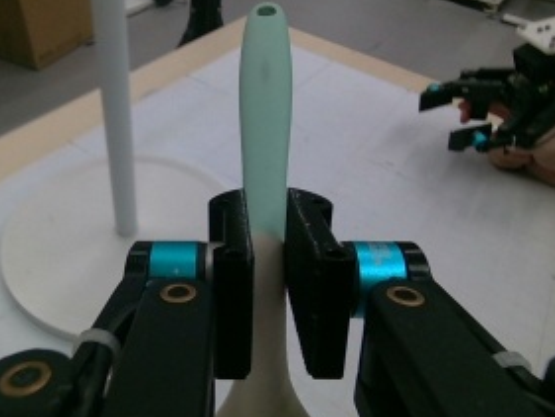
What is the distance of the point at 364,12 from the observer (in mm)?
2671

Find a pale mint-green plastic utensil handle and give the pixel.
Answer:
[263, 117]

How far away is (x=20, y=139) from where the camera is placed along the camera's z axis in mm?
456

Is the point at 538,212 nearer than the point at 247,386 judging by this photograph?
No

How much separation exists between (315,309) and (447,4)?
11.090 ft

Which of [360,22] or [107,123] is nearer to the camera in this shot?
[107,123]

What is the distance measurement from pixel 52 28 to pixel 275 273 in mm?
2009

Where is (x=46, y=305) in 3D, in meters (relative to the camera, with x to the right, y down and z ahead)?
(-0.171, 0.072, 0.299)

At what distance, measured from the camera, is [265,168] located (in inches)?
4.01

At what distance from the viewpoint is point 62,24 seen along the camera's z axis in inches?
68.13

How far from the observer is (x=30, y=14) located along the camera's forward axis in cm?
156.1

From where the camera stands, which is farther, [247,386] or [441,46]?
[441,46]

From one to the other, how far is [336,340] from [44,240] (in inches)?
13.06

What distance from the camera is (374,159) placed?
20.59 inches

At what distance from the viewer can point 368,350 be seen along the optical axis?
0.076 m

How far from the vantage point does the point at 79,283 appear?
0.318 m

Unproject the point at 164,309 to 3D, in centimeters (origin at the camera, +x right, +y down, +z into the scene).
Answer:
(-1.7, 1.5, 6.4)

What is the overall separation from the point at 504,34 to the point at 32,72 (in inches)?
103.08
